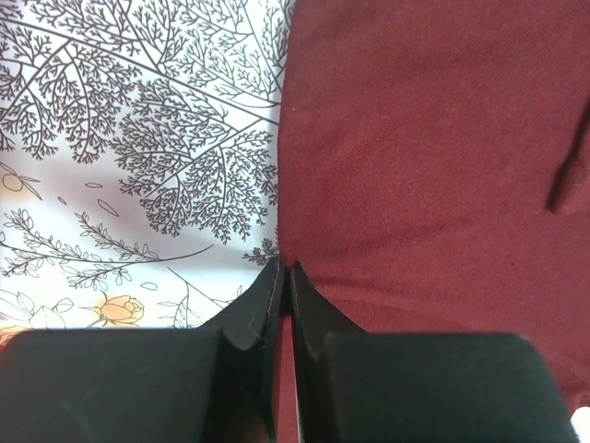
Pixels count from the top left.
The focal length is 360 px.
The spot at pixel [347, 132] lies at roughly 5 inches from the camera.
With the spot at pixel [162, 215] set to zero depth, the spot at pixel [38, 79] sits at -1 inch.
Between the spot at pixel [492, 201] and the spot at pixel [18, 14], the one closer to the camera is the spot at pixel [18, 14].
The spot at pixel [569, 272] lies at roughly 6 inches from the camera.
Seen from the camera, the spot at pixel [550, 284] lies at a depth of 7 inches.
